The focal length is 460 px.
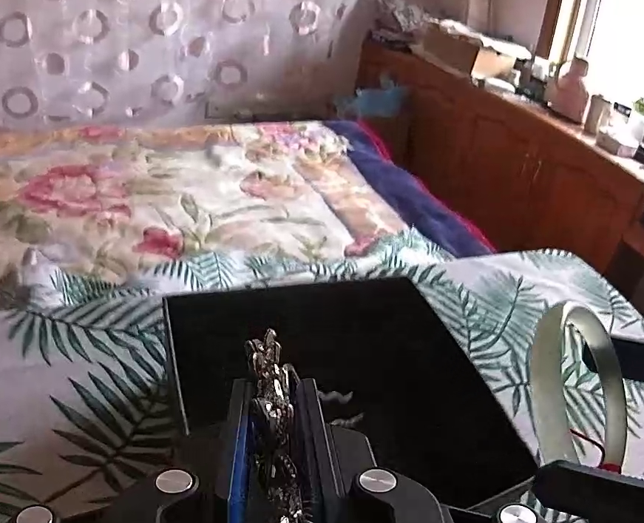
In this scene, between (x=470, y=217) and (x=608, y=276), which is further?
(x=470, y=217)

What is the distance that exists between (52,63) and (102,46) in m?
0.221

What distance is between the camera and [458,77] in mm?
1613

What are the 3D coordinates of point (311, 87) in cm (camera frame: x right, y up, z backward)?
(-3.7, 83.8, -208.7)

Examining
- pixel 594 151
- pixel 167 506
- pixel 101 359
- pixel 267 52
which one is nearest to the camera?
pixel 167 506

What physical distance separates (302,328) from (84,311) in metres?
0.135

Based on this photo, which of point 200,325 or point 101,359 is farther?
point 101,359

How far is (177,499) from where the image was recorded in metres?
0.068

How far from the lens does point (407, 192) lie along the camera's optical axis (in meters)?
1.162

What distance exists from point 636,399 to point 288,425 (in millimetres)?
309

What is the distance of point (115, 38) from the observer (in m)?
1.573

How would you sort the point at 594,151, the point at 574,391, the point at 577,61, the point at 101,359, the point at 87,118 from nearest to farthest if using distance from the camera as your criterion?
the point at 101,359, the point at 574,391, the point at 594,151, the point at 577,61, the point at 87,118

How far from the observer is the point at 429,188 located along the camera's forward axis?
6.067ft

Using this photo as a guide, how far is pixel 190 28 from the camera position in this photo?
1.698 meters

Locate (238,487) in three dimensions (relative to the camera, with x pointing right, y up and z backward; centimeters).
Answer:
(-1.5, -4.3, -7.7)

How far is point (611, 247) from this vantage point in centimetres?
116.1

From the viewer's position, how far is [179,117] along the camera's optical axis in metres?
1.917

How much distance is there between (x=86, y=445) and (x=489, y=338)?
261mm

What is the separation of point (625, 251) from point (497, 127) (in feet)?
2.071

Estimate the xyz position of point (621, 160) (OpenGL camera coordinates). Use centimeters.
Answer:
(93.1, 31.7, -116.0)

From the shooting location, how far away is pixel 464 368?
0.646ft

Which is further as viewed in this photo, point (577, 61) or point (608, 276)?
point (577, 61)

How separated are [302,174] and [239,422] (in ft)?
3.551
